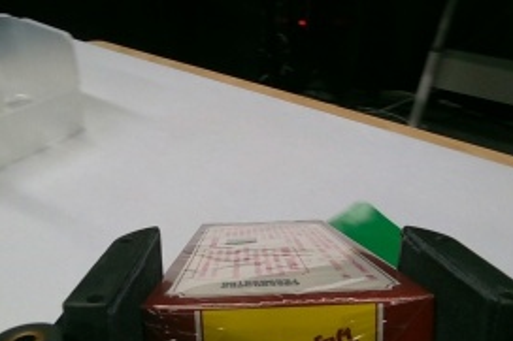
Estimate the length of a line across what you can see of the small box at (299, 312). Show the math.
Actual size ≈ 5.4 cm
Edge pixels: (146, 318), (432, 307)
Size in pixels = √((432 − 146)² + (318 − 307)²) = 286 px
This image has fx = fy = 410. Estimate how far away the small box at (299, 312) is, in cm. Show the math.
Depth = focal length × actual size / size in pixels = 410 × 5.4 / 286 = 7.7 cm
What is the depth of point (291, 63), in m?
1.989
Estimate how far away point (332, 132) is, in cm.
44.3
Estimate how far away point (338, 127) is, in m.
0.453
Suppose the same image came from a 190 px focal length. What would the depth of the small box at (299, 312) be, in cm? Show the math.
Depth = focal length × actual size / size in pixels = 190 × 5.4 / 286 = 3.6 cm
